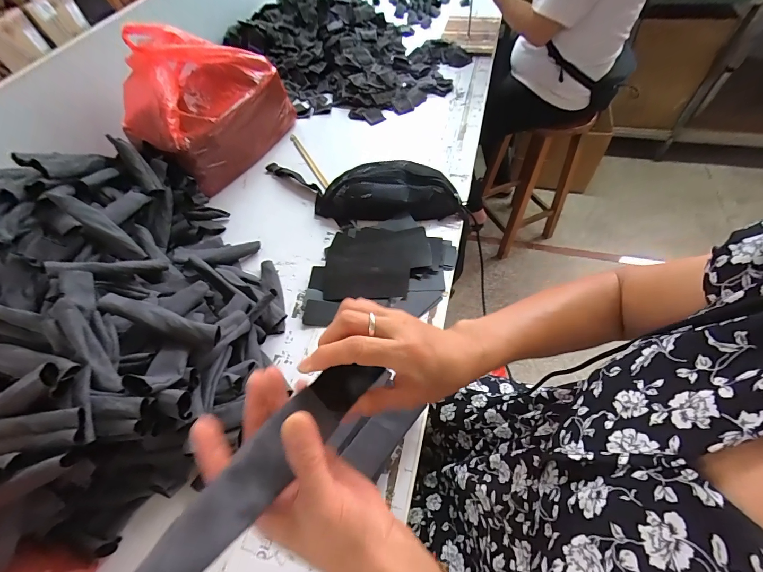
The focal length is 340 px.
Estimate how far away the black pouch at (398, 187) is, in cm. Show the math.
Edges: (315, 205), (462, 202)
Physical size: about 30.3 cm
Size in the image = sqrt((462 - 315)^2 + (205 - 202)^2) = 147 px
Distance = focal length * physical size / size in the image = 340 * 30.3 / 147 = 70.1 cm
